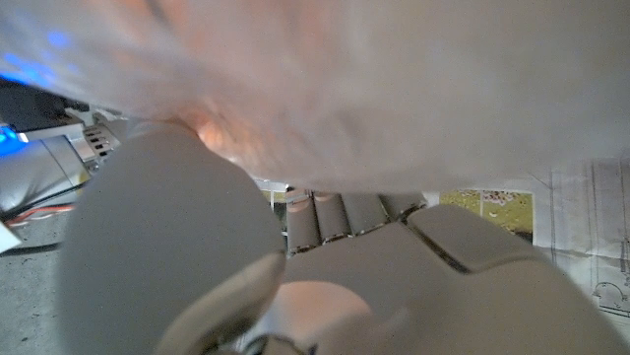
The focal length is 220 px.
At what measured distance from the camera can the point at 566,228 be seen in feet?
1.231

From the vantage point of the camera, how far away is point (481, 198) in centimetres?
43.8

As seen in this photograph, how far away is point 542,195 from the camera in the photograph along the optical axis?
1.305 ft

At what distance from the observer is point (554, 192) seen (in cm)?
39.1

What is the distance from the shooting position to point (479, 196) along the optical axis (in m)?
0.441

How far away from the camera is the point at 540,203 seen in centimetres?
39.7

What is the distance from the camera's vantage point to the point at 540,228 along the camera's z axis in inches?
15.32
